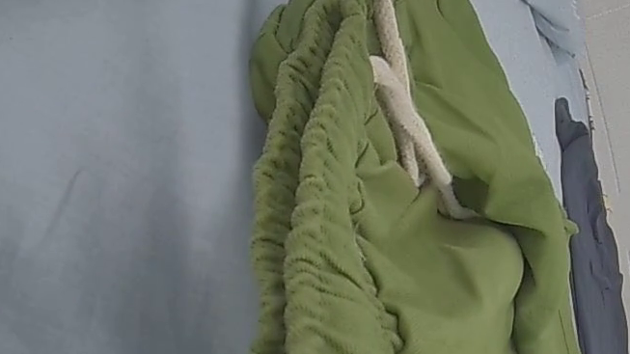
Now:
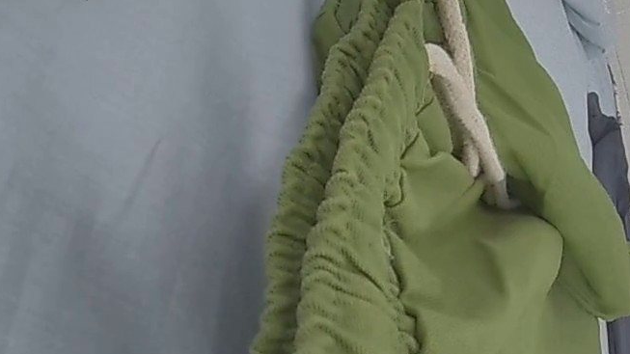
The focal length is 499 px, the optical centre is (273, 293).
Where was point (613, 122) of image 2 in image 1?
[582, 127]
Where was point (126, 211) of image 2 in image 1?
[47, 239]
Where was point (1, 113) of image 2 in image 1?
out of view
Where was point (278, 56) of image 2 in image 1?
[207, 80]
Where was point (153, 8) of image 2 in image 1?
[77, 41]
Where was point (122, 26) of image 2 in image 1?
[45, 62]
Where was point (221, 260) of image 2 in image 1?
[143, 283]
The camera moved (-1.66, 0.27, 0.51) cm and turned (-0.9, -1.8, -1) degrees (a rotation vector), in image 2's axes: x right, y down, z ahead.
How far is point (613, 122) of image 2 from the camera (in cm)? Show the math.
Same point in image 1: (582, 127)
Lens distortion: too large to triangulate
Estimated depth: about 60.7 cm
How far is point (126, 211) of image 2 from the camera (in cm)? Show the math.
Same point in image 1: (47, 239)
Lens distortion: too large to triangulate
Estimated depth: about 10.5 cm
